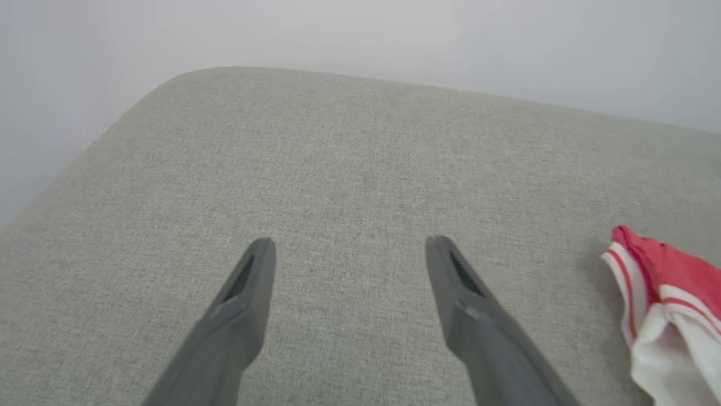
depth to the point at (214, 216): 25.8 cm.
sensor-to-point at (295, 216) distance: 25.8 cm.
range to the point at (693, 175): 31.4 cm.
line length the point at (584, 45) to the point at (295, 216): 49.0 cm.
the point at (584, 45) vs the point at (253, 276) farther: The point at (584, 45).
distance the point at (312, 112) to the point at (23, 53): 56.1 cm.
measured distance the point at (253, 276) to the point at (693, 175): 38.4 cm.
